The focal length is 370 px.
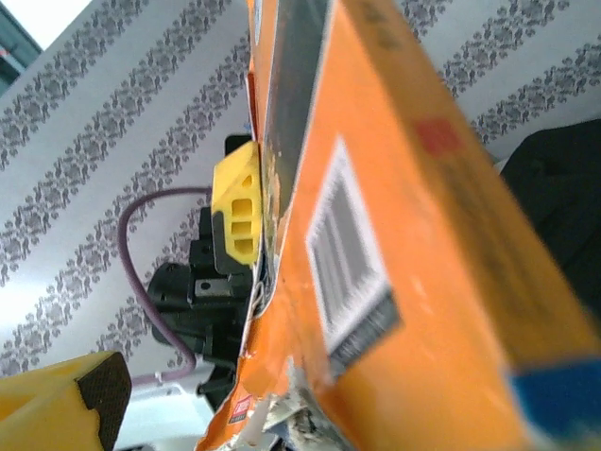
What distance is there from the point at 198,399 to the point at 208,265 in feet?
0.487

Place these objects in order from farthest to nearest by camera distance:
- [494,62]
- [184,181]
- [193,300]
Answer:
[184,181] → [494,62] → [193,300]

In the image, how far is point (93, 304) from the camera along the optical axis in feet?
2.323

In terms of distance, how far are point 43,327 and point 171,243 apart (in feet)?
0.915

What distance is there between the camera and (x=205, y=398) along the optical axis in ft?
1.029

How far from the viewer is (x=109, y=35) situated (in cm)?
77.7

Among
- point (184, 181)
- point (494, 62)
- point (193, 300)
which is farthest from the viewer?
point (184, 181)

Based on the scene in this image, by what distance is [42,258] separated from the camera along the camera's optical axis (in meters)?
0.702

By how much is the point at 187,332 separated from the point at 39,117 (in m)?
0.678

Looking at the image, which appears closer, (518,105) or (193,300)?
(193,300)

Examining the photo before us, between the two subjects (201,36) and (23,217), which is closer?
(23,217)

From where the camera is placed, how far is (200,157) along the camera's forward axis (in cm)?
78.1

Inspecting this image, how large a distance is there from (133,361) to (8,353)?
0.219 metres

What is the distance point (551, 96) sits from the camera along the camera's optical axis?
0.657 meters

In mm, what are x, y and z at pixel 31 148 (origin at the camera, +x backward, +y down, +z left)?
(-721, -150, 526)

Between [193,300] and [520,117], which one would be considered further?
[520,117]

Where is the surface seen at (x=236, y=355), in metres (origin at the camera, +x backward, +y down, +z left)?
(-0.309, 0.109, 0.053)

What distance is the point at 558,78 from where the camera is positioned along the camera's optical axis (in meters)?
0.621

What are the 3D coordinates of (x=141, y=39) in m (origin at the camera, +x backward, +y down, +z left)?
(-0.789, -0.397, 0.340)

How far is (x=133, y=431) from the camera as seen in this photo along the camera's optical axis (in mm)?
349

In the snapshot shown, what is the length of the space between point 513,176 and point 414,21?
36.6 centimetres

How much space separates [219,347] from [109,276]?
512 mm

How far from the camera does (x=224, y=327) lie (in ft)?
0.995
